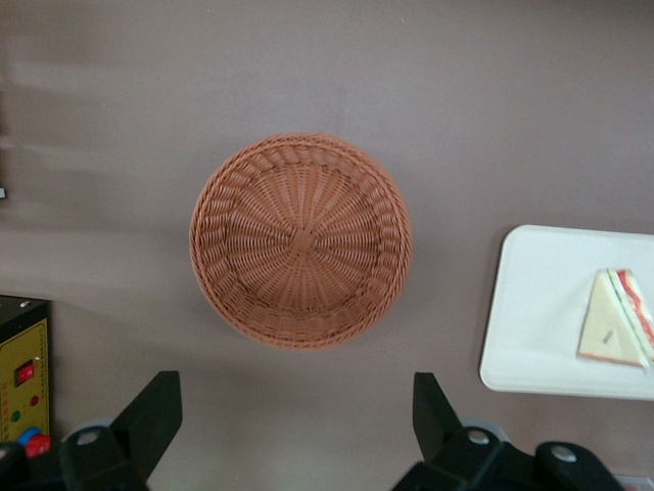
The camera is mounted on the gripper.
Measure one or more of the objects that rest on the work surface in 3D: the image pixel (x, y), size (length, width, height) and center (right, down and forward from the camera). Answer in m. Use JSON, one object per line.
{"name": "brown wicker basket", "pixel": [298, 240], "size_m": [0.284, 0.282, 0.060], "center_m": [-0.035, -0.002, 0.551]}

